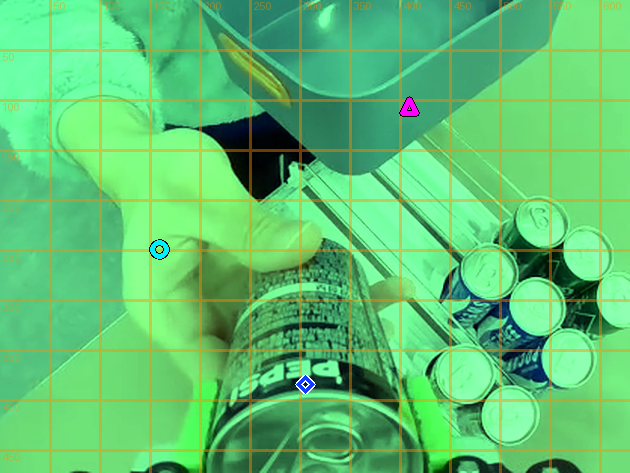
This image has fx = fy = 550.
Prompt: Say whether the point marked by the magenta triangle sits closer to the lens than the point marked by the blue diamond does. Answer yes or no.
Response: no

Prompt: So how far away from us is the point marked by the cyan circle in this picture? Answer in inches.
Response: 8.5 inches

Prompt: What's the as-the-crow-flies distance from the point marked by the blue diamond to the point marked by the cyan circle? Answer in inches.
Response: 4.9 inches

